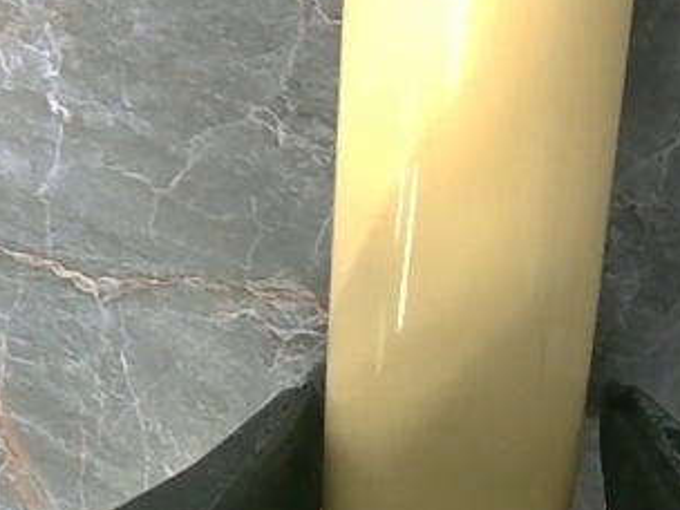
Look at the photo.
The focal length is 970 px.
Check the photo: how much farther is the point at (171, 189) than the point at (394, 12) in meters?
0.033
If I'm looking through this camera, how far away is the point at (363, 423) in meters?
0.125
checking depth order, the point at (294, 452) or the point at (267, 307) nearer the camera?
point at (294, 452)
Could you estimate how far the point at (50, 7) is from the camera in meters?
0.137
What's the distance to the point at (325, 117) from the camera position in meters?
0.138
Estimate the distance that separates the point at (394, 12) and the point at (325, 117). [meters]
0.029
